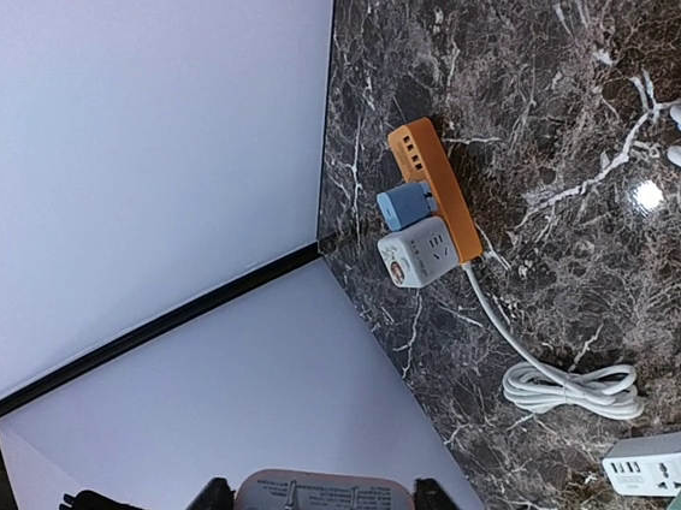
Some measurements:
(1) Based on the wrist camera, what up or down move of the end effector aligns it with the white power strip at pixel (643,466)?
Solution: Down 168 mm
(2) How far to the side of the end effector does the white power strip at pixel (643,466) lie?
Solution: Right 282 mm
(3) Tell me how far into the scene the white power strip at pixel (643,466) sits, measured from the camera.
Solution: Approx. 265 mm
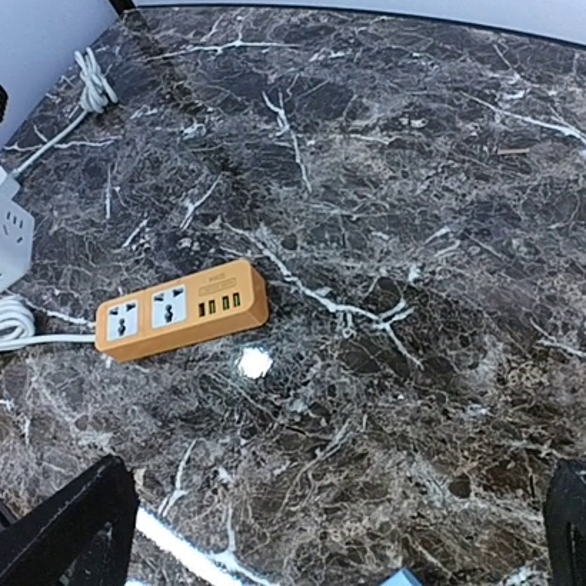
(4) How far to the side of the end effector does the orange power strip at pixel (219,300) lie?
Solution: Left 99 mm
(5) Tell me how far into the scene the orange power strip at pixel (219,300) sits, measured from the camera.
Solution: Approx. 384 mm
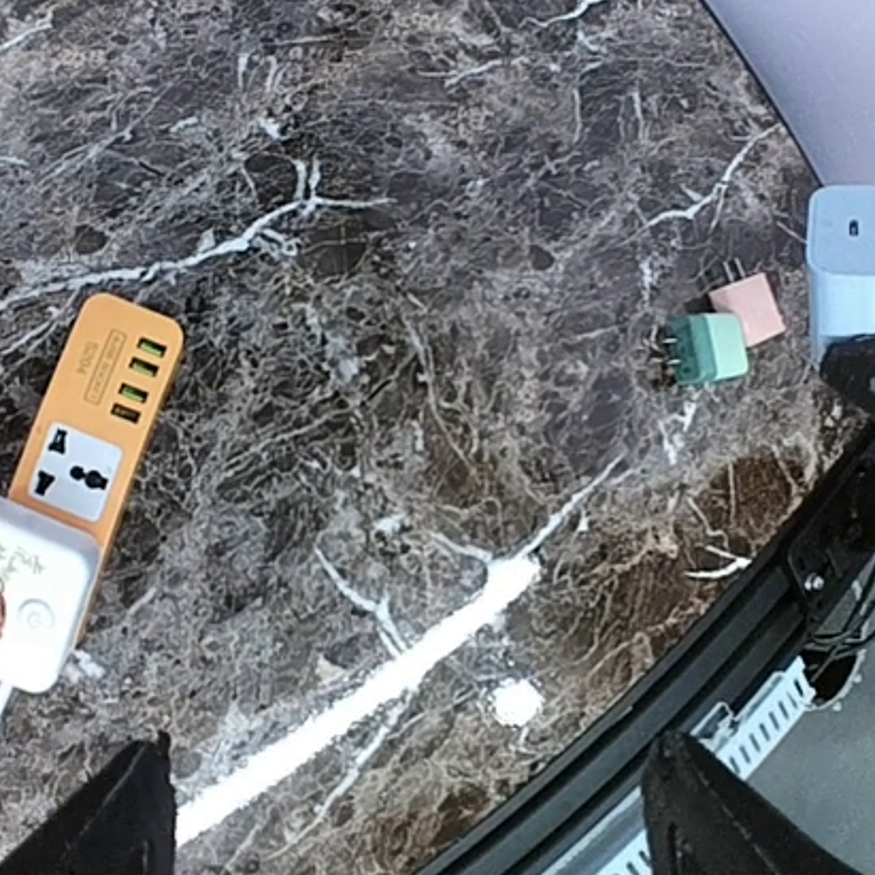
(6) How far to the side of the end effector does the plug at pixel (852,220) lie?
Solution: Right 127 mm
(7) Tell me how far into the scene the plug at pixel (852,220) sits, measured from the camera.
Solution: Approx. 180 mm
